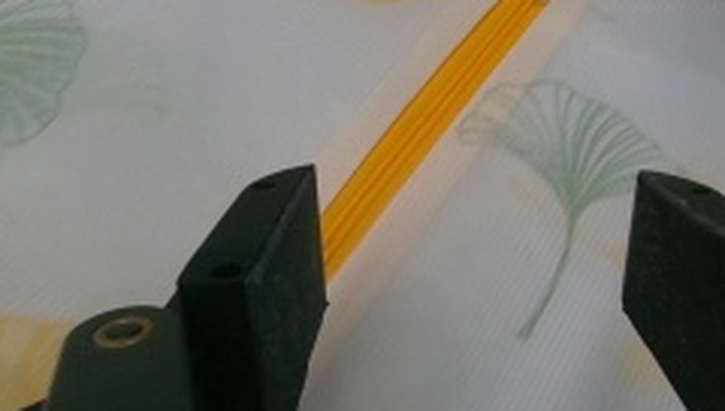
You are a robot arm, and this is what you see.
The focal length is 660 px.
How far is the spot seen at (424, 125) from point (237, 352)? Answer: 87 millimetres
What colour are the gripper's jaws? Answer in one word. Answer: Black
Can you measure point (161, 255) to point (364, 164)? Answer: 46 millimetres
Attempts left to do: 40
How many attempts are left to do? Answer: There are 40 attempts left to do.
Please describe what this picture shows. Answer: Two gripper jaws are held over a pale surface printed with fan-shaped leaves, with a long, narrow yellow-orange strip running diagonally between them.
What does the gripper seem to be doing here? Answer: It seems to be reaching toward a surface with its jaws open, though the exact task isn't clear.
